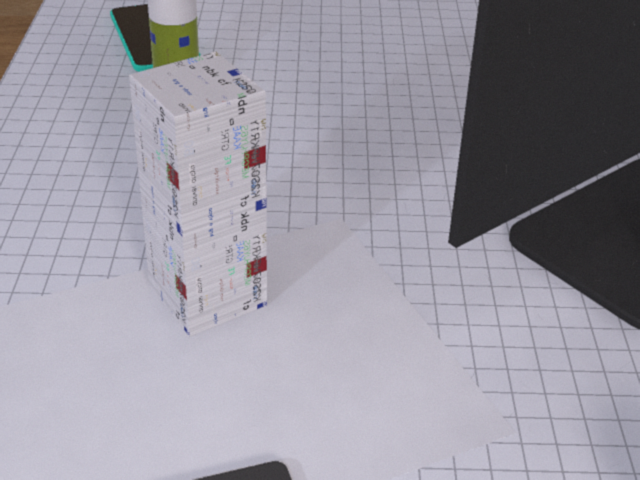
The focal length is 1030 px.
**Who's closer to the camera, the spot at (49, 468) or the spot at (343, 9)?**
Should be the spot at (49, 468).

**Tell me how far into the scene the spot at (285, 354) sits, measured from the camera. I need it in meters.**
That's 0.787 m.

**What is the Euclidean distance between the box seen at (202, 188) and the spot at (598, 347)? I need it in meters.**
Approximately 0.333 m.

